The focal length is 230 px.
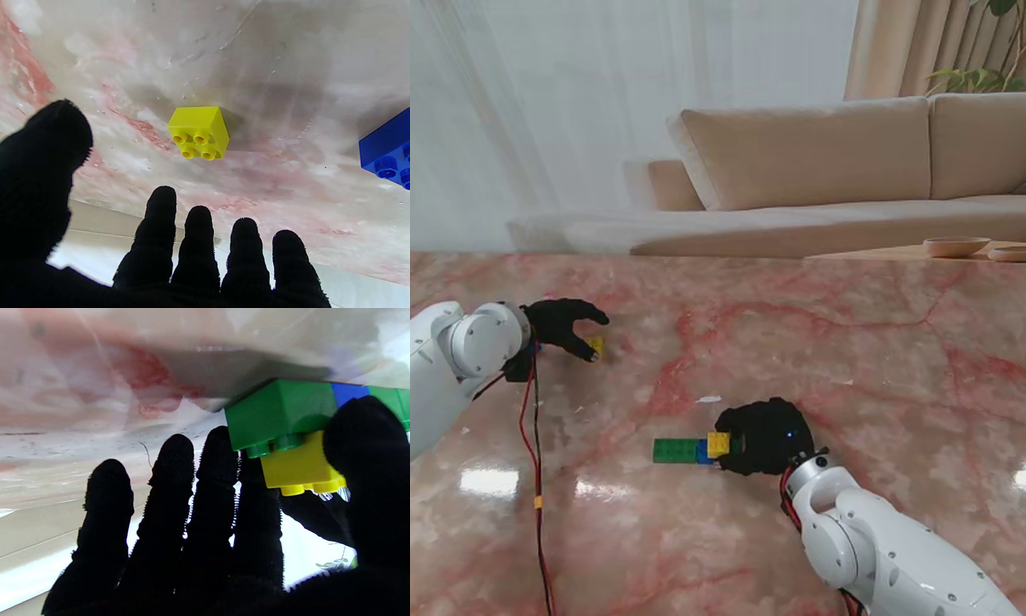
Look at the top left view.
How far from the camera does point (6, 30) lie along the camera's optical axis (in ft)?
0.49

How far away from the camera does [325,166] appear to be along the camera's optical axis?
17.4 cm

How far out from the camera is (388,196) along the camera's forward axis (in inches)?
7.19

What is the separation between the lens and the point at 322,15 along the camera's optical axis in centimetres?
10.1

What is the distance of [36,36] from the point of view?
0.15 metres

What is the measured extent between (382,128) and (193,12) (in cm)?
11.7

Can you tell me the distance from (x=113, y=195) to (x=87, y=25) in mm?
278

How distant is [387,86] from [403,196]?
104 millimetres

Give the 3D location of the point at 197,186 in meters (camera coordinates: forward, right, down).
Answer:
(0.255, -0.009, 0.036)

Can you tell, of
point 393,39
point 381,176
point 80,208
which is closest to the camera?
point 393,39

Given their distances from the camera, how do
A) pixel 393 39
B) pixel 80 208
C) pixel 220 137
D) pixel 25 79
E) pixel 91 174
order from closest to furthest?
pixel 393 39, pixel 220 137, pixel 25 79, pixel 91 174, pixel 80 208

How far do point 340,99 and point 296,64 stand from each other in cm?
3.1

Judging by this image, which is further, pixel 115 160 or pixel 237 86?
pixel 115 160

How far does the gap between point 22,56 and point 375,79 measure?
22.7cm

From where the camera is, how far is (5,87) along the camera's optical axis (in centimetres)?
20.3

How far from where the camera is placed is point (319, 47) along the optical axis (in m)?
0.11

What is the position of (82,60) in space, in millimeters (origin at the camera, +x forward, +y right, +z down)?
(153, -84, -64)

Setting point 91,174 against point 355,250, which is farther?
point 91,174

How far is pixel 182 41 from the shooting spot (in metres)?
0.13

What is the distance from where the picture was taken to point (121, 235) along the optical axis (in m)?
0.39

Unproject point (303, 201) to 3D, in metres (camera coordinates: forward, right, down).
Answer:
(0.220, 0.089, 0.043)

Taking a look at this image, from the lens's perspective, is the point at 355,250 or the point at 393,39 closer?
the point at 393,39

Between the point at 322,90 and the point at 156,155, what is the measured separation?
14.9cm
